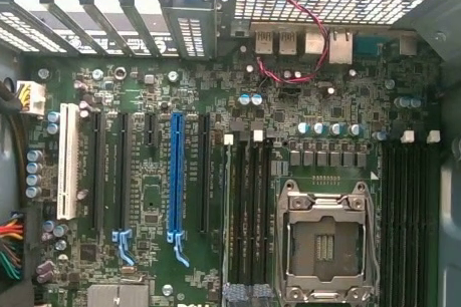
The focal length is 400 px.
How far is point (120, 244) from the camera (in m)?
0.295
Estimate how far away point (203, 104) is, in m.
0.311
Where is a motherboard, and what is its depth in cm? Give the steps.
Location: (203, 190)
Endpoints: (41, 207), (437, 194)
Size in pixels = sqrt((437 - 41)**2 + (207 - 194)**2) = 396 px
Physical size ~ 31.2 cm
Distance from the camera = focal length * physical size / size in pixels = 400 * 31.2 / 396 = 31.5 cm
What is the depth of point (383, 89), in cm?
31.5
